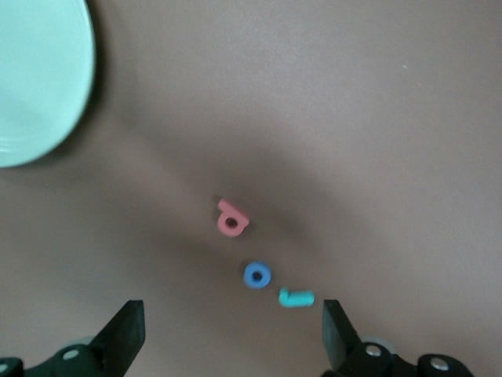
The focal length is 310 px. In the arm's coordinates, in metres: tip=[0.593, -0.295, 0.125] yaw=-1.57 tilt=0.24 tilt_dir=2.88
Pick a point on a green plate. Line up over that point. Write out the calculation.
Green plate: pixel (48, 49)
Going straight down, the gripper lands at: (250, 217)
Gap right in the picture ≈ -0.162 m
Gap up in the picture ≈ 0.147 m
Picture right, in the arm's axes = (cos(yaw), sin(yaw)) = (cos(-1.57), sin(-1.57)) = (0.001, -1.000)
Picture up, in the arm's axes = (-sin(yaw), cos(yaw)) = (1.000, 0.001)
Move = gap right × picture right + gap up × picture up = -0.162 × (0.001, -1.000) + 0.147 × (1.000, 0.001) = (0.147, 0.162) m
Target = tip + move = (0.593, -0.295) + (0.147, 0.162) = (0.740, -0.133) m
Length of the move = √(0.147² + 0.162²) = 0.219 m
Already lined up (within 0.02 m)? 0.219 ≥ 0.02, so no
